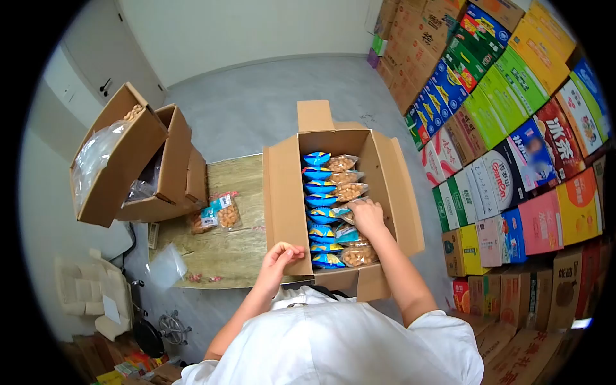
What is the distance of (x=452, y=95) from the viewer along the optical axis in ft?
3.707

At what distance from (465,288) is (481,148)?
3.543 feet

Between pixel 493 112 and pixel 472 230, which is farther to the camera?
pixel 472 230

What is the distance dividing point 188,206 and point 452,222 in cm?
176.3

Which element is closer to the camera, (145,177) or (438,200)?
(145,177)

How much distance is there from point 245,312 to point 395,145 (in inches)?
26.21

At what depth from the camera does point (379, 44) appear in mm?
1762

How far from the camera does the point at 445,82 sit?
1133mm

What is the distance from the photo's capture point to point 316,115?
595 millimetres

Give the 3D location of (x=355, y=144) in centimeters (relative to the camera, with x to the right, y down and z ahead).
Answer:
(14.0, -18.6, 71.2)

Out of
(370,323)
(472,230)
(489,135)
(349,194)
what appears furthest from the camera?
(472,230)

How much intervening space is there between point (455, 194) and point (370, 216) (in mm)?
1248

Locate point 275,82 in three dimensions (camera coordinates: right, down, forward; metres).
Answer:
(-0.438, -1.150, 1.760)

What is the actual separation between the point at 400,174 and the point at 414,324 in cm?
45.3

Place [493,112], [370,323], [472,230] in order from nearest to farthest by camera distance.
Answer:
[370,323]
[493,112]
[472,230]

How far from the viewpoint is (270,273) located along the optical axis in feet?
1.182

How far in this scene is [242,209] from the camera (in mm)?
761

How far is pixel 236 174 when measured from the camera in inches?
31.74

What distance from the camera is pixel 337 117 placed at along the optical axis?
1858 millimetres

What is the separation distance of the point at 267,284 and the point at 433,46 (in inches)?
75.76

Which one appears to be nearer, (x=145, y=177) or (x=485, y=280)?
(x=145, y=177)

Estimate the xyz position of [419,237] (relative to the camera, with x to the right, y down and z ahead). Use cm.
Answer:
(31.6, 13.4, 54.4)

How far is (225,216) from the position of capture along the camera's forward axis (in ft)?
2.320
